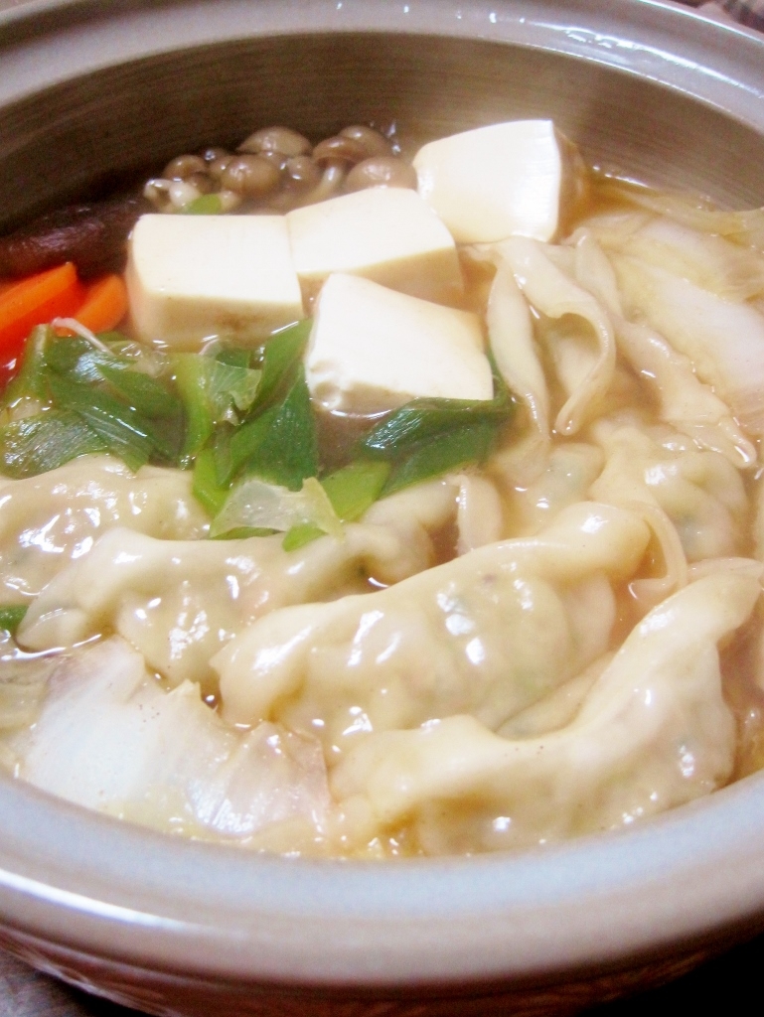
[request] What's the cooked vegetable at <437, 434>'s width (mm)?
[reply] It's about 16 millimeters across.
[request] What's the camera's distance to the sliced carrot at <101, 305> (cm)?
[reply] Somewhere near 31.8 centimeters.
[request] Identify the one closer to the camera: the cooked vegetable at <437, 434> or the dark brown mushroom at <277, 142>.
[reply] The cooked vegetable, by the look of it.
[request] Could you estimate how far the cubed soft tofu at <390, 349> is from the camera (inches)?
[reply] The cubed soft tofu at <390, 349> sits about 11.7 inches away.
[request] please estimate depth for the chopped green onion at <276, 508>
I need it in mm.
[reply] 266 millimeters from the camera.
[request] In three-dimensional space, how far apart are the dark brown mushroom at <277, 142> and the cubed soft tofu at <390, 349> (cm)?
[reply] I'd say 9.1 centimeters.
